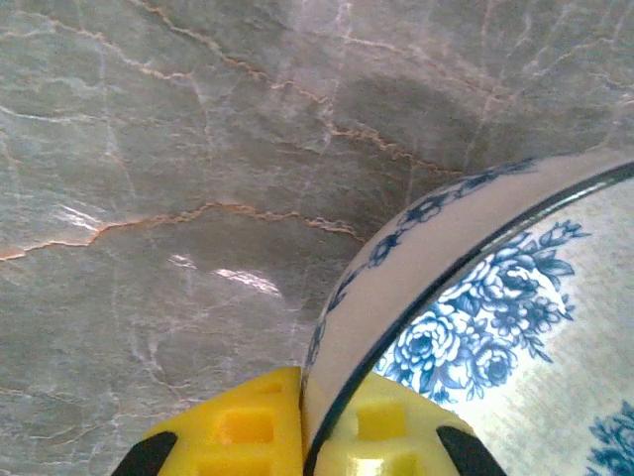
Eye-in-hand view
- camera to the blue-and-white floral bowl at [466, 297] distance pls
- 0.122 m
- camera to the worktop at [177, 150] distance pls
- 0.095 m
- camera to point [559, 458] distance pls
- 0.132 m
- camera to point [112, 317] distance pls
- 0.111 m
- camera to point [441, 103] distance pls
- 0.104 m
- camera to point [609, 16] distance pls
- 0.103 m
